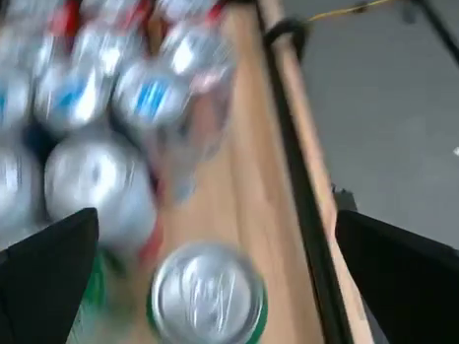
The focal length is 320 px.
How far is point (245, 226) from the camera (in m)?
0.35
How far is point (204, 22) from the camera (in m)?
0.27
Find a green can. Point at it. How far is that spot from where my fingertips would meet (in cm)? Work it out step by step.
Where the fingertips would meet: pixel (226, 221), depth ~ 10.9 cm
Green can: pixel (207, 291), depth ~ 15.7 cm
Forward = object depth - fingertip depth = 15.7 - 10.9 = 4.8 cm
Right of the fingertips ~ -0.5 cm
Down from the fingertips ~ 4.3 cm
Total distance = sqrt(forward**2 + right**2 + down**2) = sqrt(4.8**2 + (-0.5)**2 + 4.3**2) = 6.5 cm
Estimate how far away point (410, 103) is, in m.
1.54
